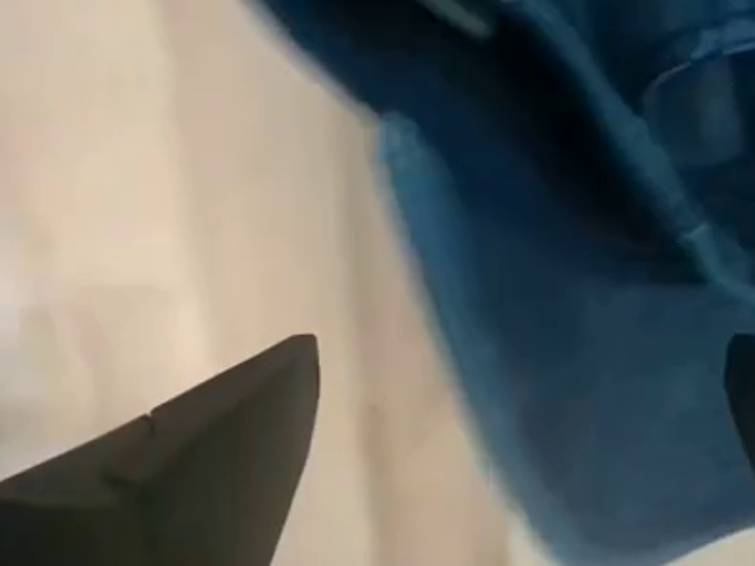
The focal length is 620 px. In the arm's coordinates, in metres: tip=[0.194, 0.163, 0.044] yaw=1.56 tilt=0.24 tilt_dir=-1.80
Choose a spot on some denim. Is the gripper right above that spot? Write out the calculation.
Denim: at (723, 194)
Where the gripper would land: (540, 326)
Gap right in the image ≈ 0.037 m
Gap up in the image ≈ 0.022 m
Image right, in the arm's axes = (cos(yaw), sin(yaw)) = (cos(1.56), sin(1.56)) = (0.011, 1.000)
Image up, in the arm's axes = (-sin(yaw), cos(yaw)) = (-1.000, 0.011)
Move = gap right × image right + gap up × image up = 0.037 × (0.011, 1.000) + 0.022 × (-1.000, 0.011) = (-0.022, 0.037) m
Goal = tip + move = (0.194, 0.163) + (-0.022, 0.037) = (0.172, 0.200) m
Distance to move = √((-0.022)² + 0.037²) = 0.043 m
Lined up (within 0.02 m)? 0.043 ≥ 0.02, so no
